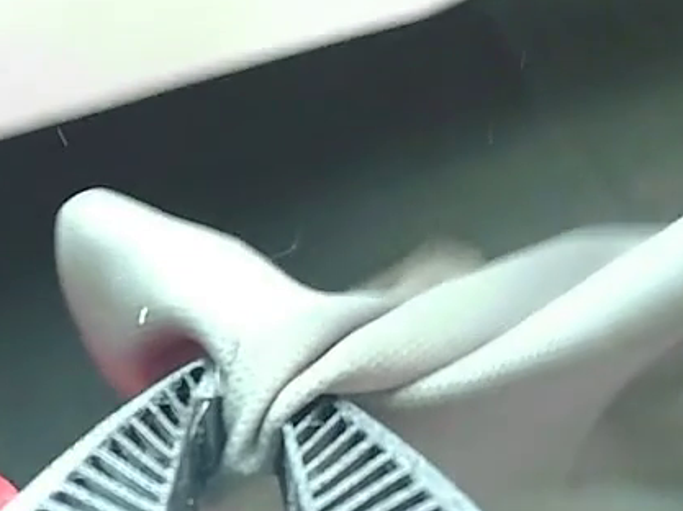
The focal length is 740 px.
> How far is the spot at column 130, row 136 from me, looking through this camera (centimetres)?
47.6 centimetres
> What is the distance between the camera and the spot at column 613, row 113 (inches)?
20.1 inches
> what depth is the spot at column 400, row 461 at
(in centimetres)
10.0 centimetres
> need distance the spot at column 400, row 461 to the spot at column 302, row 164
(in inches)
15.2 inches
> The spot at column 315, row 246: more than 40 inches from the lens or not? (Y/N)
N
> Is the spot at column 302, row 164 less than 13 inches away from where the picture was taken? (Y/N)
N
